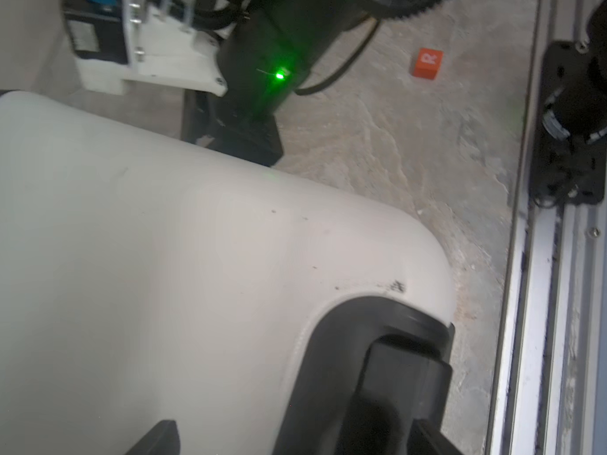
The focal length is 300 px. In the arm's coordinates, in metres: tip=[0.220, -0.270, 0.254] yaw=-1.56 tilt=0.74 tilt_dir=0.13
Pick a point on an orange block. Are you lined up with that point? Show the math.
Orange block: at (427, 65)
Going straight down, the gripper lands at: (306, 404)
Offset right in the picture ≈ 0.147 m
Offset up in the picture ≈ 0.351 m
Picture right, in the arm's axes = (cos(yaw), sin(yaw)) = (cos(-1.56), sin(-1.56)) = (0.011, -1.000)
Picture up, in the arm's axes = (-sin(yaw), cos(yaw)) = (1.000, 0.011)
Move = offset right × picture right + offset up × picture up = 0.147 × (0.011, -1.000) + 0.351 × (1.000, 0.011) = (0.353, -0.143) m
Target = tip + move = (0.220, -0.270) + (0.353, -0.143) = (0.573, -0.413) m
Length of the move = √(0.353² + (-0.143)²) = 0.381 m
Lined up (within 0.02 m)? 0.381 ≥ 0.02, so no
